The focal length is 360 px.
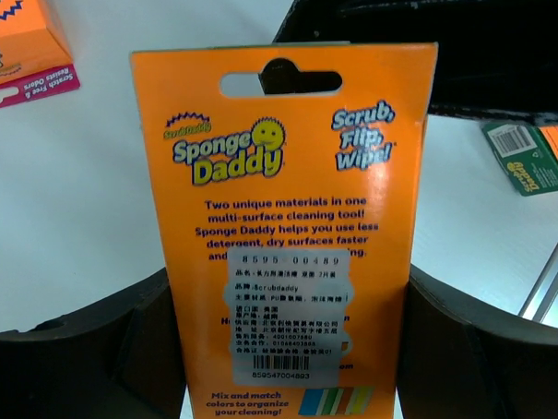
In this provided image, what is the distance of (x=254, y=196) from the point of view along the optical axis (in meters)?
0.088

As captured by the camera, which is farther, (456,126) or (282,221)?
(456,126)

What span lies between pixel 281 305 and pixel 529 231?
30.4 cm

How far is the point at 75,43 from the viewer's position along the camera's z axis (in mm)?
245

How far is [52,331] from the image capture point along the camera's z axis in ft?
0.224

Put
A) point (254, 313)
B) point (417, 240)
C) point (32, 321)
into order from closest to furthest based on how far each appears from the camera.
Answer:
1. point (254, 313)
2. point (32, 321)
3. point (417, 240)

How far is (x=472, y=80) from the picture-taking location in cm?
7.8

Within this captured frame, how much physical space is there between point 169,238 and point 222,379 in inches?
1.83

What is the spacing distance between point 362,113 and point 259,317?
2.33 inches

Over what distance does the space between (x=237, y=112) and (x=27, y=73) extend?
224 millimetres

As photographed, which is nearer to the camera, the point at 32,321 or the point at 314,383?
the point at 314,383

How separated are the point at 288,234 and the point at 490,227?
0.274 meters

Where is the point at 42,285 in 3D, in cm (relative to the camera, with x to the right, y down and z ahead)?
(-15.1, 4.9, 23.1)

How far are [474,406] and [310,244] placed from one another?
4.8 centimetres

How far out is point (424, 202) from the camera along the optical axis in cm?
28.9

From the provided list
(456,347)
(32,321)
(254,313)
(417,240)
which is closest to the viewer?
(456,347)

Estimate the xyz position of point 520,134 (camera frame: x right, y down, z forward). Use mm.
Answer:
(187, -58, 272)

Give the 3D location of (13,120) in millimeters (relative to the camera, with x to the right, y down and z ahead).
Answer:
(-171, -57, 234)

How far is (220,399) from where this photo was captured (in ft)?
0.356

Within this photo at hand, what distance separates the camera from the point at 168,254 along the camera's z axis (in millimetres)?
95

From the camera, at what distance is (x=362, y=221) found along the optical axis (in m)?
0.090

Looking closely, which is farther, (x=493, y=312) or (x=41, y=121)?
(x=41, y=121)

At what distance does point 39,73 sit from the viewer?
23.8cm
